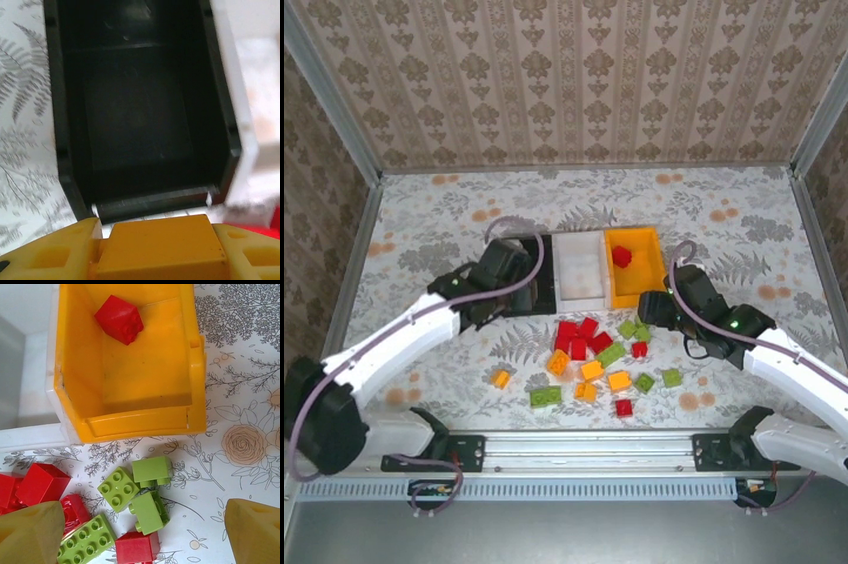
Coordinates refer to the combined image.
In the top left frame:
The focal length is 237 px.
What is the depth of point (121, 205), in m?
0.18
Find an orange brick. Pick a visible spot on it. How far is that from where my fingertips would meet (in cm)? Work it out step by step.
Where the fingertips would meet: pixel (159, 232), depth ≈ 9.4 cm
Orange brick: pixel (162, 243), depth ≈ 7.3 cm
Ahead = object depth − fingertip depth = 7.3 − 9.4 = -2.1 cm
Right of the fingertips ≈ 0.0 cm
Down from the fingertips ≈ -0.4 cm
Distance = √(ahead² + right² + down²) = √((-2.1)² + 0.0² + (-0.4)²) = 2.1 cm
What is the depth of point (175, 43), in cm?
24.5
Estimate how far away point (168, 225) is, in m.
0.08
